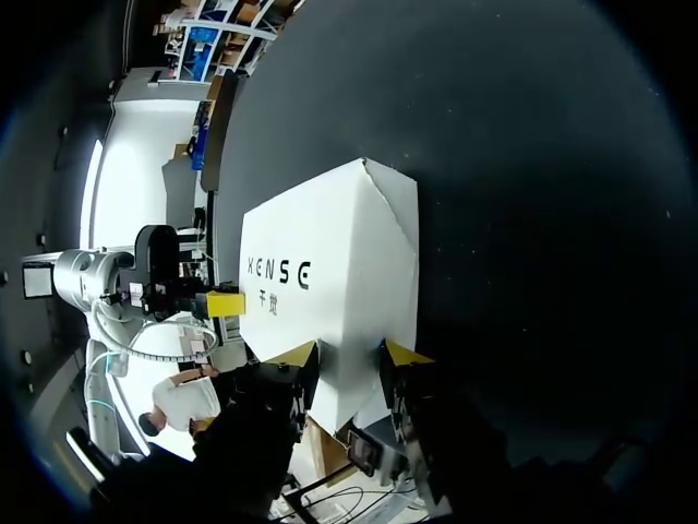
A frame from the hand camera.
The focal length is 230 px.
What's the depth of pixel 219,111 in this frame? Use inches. Roughly 57.3 inches
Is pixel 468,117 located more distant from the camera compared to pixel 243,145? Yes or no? No
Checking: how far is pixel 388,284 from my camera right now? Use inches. Roughly 4.1 inches
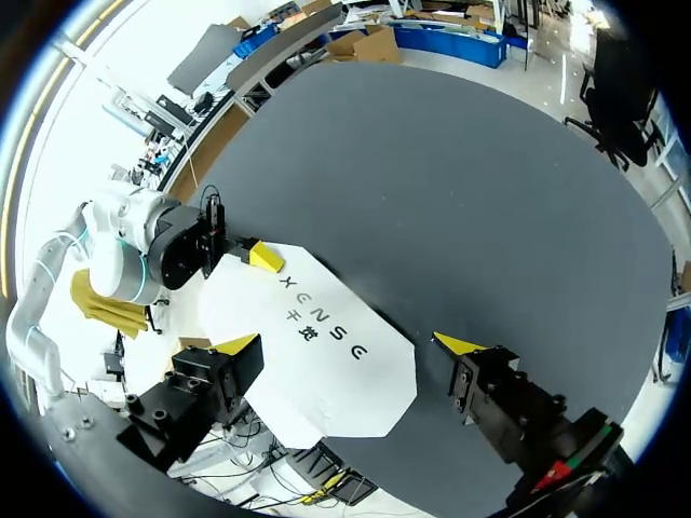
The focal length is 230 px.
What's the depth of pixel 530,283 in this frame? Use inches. Roughly 8.5 inches
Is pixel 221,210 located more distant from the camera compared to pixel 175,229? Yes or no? Yes
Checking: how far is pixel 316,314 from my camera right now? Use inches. Roughly 8.4 inches
